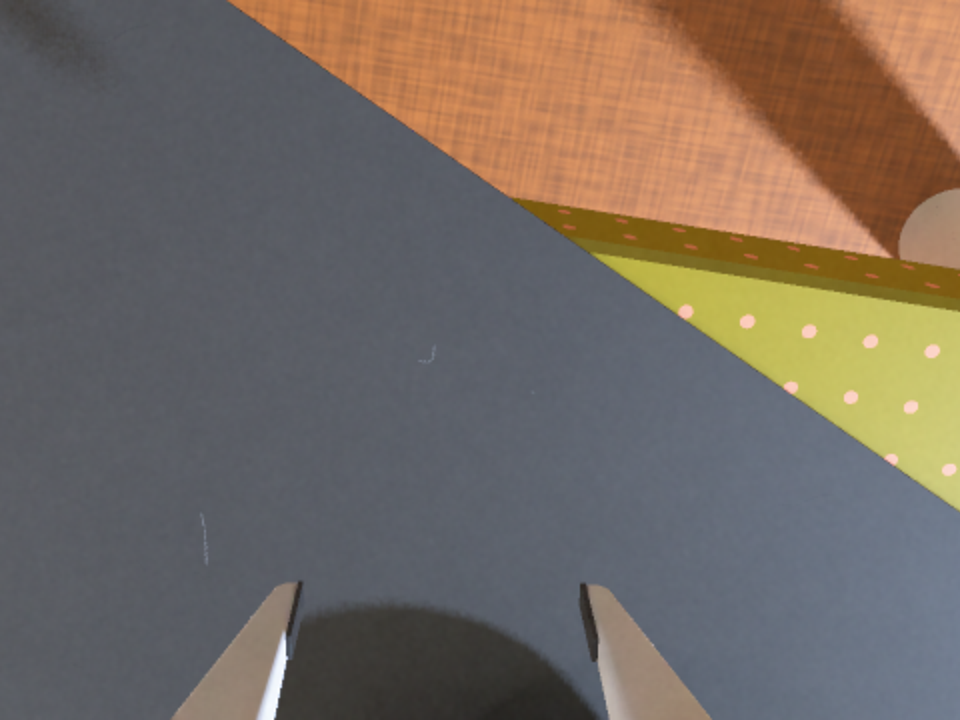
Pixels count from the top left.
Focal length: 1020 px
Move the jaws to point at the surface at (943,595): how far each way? Right: 11.1cm, down: 3.9cm
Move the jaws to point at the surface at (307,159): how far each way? Left: 2.6cm, up: 5.6cm
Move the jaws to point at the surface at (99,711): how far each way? Left: 8.3cm, down: 8.0cm
